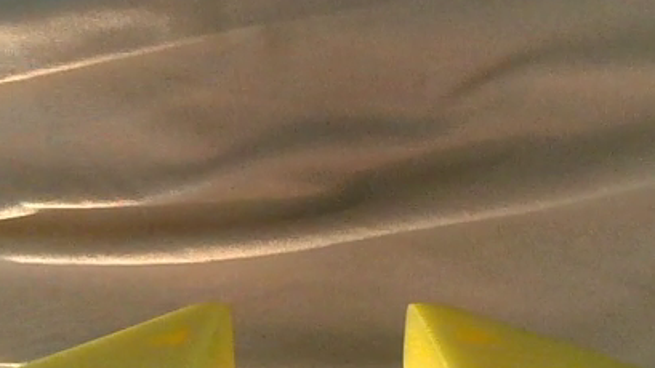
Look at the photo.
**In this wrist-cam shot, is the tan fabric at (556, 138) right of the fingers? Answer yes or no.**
Yes

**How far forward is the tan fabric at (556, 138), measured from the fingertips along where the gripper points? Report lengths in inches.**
2.3 inches.

